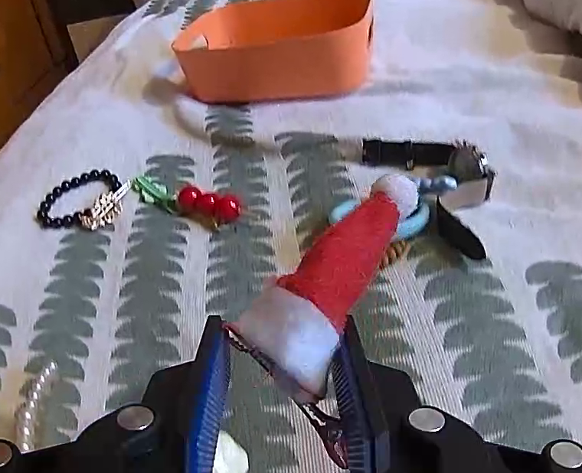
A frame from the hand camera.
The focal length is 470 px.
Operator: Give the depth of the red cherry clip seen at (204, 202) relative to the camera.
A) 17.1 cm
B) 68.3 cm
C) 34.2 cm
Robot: C
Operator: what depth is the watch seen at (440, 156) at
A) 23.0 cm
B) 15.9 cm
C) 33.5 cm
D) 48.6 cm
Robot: C
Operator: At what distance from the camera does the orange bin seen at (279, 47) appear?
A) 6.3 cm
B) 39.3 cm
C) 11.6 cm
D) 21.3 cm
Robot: B
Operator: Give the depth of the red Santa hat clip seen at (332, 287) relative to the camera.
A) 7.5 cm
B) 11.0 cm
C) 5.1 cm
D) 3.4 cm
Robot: B
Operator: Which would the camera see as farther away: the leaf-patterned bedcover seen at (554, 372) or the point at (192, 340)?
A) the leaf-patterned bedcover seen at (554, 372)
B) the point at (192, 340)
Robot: B
